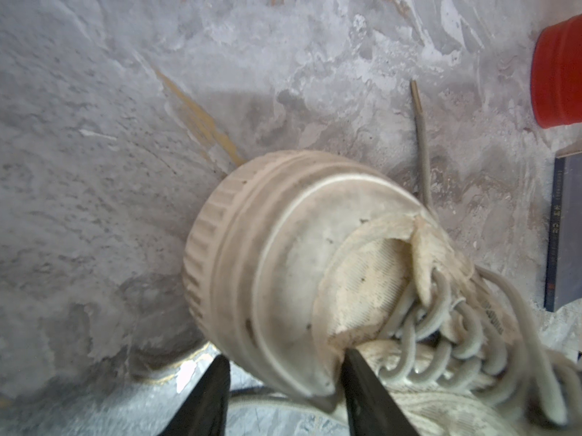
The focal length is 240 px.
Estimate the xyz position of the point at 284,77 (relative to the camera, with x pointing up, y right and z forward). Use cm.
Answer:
(5.9, -0.3, 11.2)

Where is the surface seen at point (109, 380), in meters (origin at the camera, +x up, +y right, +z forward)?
(-0.056, -0.067, 0.087)

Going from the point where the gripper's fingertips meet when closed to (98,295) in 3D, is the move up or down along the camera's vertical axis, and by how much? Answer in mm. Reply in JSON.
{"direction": "up", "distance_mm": 27}

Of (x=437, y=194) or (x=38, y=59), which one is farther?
(x=437, y=194)

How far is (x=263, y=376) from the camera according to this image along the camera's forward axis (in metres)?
0.08

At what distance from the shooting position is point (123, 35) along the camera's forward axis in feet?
0.27

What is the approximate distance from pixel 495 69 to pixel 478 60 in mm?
26

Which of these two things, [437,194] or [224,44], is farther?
[437,194]

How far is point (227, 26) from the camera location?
0.320ft

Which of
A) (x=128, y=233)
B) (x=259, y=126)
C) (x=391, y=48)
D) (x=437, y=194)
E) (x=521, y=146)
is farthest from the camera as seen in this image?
(x=521, y=146)

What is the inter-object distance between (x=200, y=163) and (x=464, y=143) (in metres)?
0.20

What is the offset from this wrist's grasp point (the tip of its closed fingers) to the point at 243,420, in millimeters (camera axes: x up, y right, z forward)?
(-40, -21, 22)

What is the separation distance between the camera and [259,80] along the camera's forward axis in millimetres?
106

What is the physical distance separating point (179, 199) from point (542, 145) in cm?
36.2

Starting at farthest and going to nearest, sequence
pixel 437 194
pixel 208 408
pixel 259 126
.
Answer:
pixel 437 194, pixel 259 126, pixel 208 408

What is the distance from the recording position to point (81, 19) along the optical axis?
76mm

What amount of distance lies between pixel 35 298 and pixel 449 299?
15.1 centimetres

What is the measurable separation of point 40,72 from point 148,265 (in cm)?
6.4

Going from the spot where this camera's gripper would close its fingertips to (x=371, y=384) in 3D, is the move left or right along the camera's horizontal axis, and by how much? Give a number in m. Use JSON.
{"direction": "right", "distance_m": 0.026}

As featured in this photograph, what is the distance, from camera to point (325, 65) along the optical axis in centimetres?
12.2

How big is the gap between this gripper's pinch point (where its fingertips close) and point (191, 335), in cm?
4.1

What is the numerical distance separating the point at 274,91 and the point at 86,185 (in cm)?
8.0

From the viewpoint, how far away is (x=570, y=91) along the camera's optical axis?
0.22 metres

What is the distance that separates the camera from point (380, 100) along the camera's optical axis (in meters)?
0.14

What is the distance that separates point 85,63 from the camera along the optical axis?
77 millimetres

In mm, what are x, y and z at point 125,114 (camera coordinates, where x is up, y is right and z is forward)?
(33, -57, 84)

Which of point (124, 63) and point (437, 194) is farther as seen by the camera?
point (437, 194)
